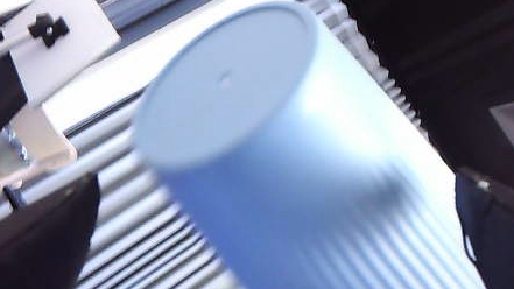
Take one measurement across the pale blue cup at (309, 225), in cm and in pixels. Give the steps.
Actual size ~ 6.6 cm
Edges: (240, 282), (418, 136)
Size in pixels = sqrt((418 - 240)**2 + (282 - 136)**2) = 230 px
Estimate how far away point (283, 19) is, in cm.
15.8
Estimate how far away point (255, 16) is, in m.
0.168
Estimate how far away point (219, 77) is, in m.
0.155
